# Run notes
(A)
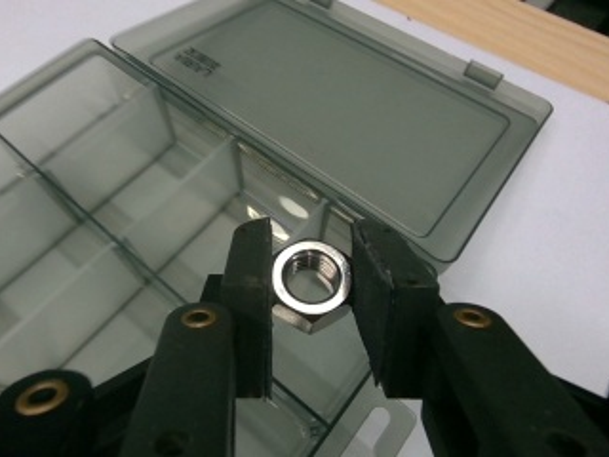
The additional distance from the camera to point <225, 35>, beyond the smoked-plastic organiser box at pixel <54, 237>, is 2.6 inches.
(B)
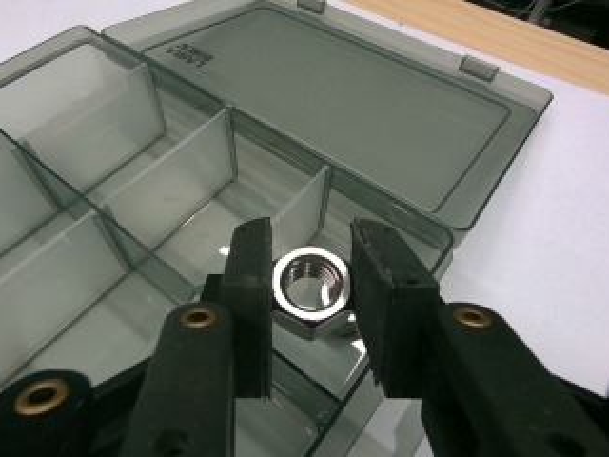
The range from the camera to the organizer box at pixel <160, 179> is 5.9 inches.
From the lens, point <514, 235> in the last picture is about 7.4 inches away.
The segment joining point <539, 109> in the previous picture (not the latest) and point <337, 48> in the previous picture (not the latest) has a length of 4.7 inches.
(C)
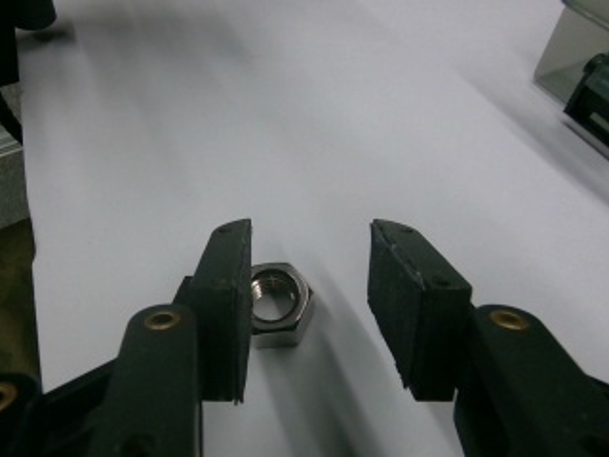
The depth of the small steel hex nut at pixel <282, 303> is 4.7 inches.
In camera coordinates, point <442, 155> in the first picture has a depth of 8.6 inches.
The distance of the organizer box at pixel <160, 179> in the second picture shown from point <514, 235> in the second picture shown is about 5.9 inches.
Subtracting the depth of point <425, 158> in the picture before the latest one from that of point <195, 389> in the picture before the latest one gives -6.2 inches.
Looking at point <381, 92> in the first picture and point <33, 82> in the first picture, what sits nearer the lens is point <33, 82> in the first picture.
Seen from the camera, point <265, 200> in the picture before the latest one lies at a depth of 7.4 inches.
